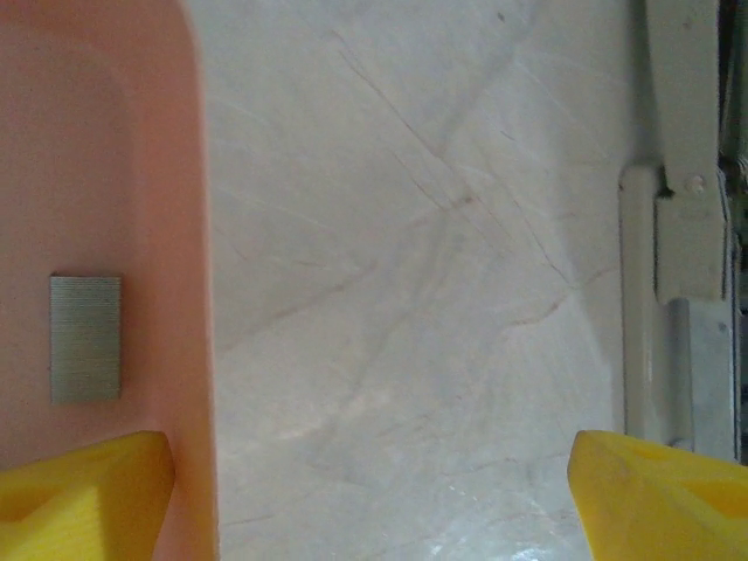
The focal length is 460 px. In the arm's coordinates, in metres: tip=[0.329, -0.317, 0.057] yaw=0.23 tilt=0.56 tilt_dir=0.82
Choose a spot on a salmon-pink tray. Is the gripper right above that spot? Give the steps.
Salmon-pink tray: at (153, 175)
Going straight down, the gripper lands at: (309, 395)
Offset right in the image ≈ -0.035 m
Offset up in the image ≈ 0.056 m
Image right, in the arm's axes = (cos(yaw), sin(yaw)) = (cos(0.23), sin(0.23)) = (0.974, 0.228)
Image up, in the arm's axes = (-sin(yaw), cos(yaw)) = (-0.228, 0.974)
Move = offset right × image right + offset up × image up = -0.035 × (0.974, 0.228) + 0.056 × (-0.228, 0.974) = (-0.047, 0.047) m
Goal = tip + move = (0.329, -0.317) + (-0.047, 0.047) = (0.282, -0.270) m
Length of the move = √((-0.047)² + 0.047²) = 0.066 m
Lined up (within 0.02 m)? 0.066 ≥ 0.02, so no
